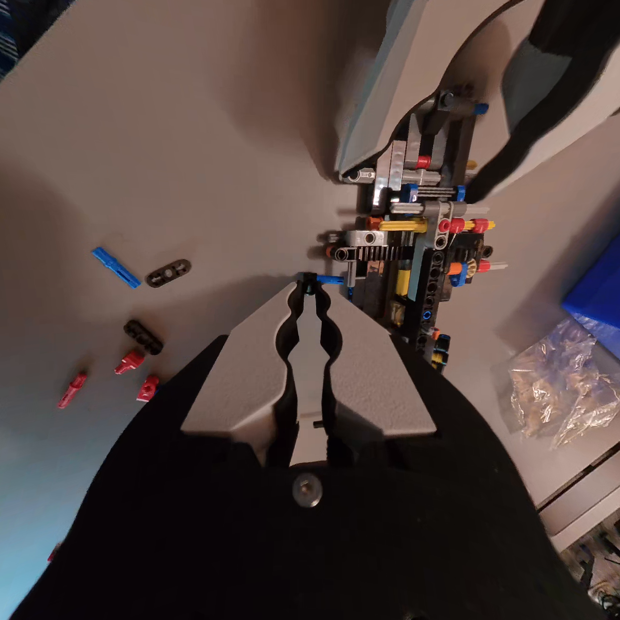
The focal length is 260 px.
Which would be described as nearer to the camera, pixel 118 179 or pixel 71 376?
pixel 118 179

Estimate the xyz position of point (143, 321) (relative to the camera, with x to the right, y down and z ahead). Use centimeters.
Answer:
(-9.4, 0.6, 14.6)

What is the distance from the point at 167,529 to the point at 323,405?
0.166ft

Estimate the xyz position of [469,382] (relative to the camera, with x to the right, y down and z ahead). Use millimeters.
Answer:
(138, 63, 226)

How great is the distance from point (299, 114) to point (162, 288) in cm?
11.5

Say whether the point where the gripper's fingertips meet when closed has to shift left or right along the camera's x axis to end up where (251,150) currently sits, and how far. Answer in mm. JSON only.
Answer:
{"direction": "left", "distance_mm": 30}

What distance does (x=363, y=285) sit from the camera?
16.1 cm

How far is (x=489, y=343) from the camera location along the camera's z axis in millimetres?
215

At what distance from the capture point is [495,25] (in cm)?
13.5

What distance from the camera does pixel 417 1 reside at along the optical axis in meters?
0.077

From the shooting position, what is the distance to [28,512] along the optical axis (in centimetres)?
17.0

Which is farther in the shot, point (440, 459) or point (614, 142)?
point (614, 142)

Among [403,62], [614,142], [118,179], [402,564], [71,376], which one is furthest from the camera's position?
[614,142]

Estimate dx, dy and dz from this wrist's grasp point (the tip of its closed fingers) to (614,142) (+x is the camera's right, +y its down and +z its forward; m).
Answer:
(0.205, -0.098, 0.023)

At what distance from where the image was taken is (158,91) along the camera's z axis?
11.4cm

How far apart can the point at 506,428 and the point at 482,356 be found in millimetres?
104

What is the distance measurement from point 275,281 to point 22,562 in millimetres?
267

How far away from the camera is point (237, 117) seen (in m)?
0.124

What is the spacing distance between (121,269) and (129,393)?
7.8cm

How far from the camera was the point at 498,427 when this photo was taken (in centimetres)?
25.8

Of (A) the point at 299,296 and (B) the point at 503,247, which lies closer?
(A) the point at 299,296

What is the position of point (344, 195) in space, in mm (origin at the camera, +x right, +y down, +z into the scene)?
(20, -65, 148)

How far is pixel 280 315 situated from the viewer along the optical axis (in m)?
0.104

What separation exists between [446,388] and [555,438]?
0.326m

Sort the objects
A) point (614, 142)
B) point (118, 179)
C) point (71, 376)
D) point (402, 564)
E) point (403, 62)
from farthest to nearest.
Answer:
1. point (614, 142)
2. point (71, 376)
3. point (118, 179)
4. point (403, 62)
5. point (402, 564)

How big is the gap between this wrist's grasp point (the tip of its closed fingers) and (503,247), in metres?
0.144

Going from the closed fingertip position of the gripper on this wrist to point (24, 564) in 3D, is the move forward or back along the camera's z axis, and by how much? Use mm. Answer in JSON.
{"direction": "forward", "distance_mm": 30}
